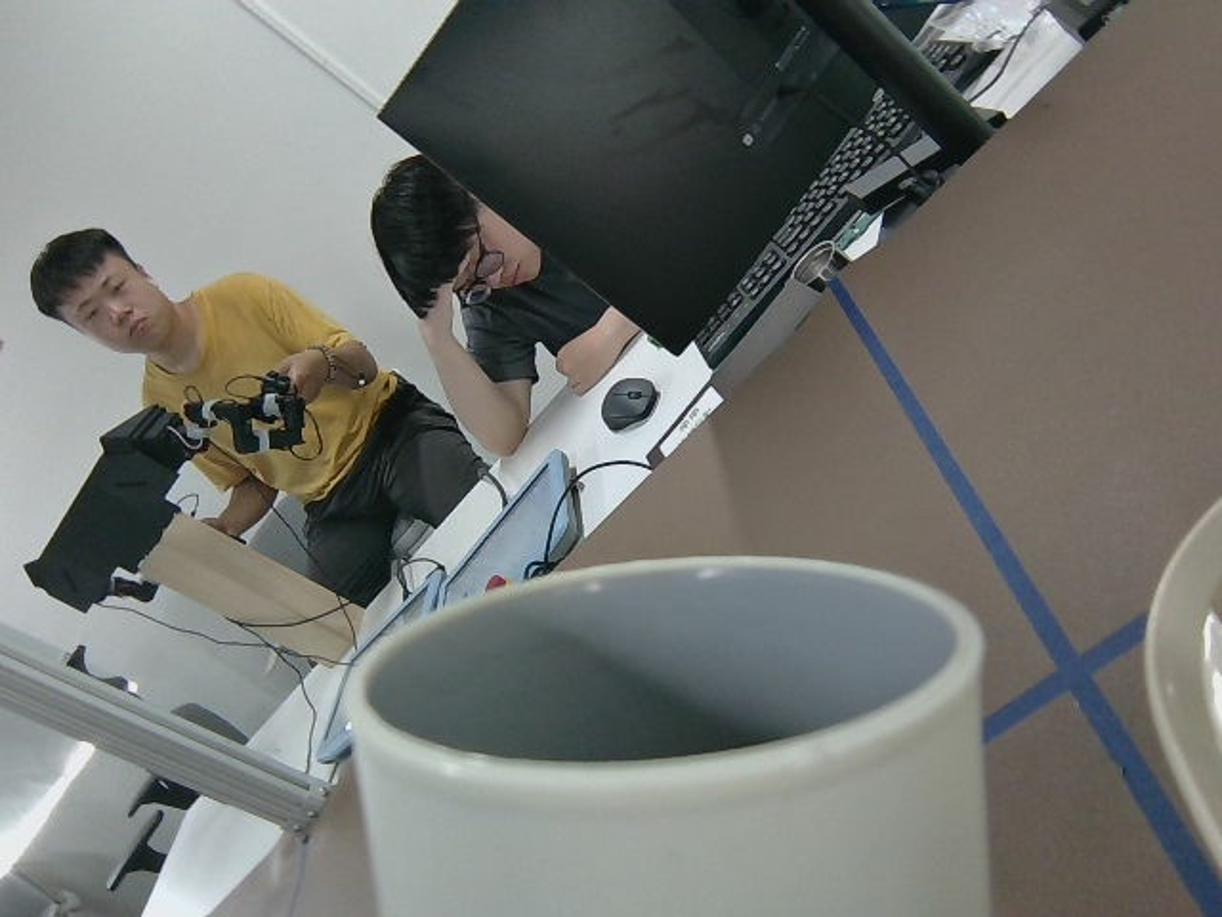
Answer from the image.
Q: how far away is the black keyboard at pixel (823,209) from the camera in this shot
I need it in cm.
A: 98.1 centimetres
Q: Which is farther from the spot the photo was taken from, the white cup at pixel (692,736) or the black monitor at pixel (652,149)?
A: The black monitor
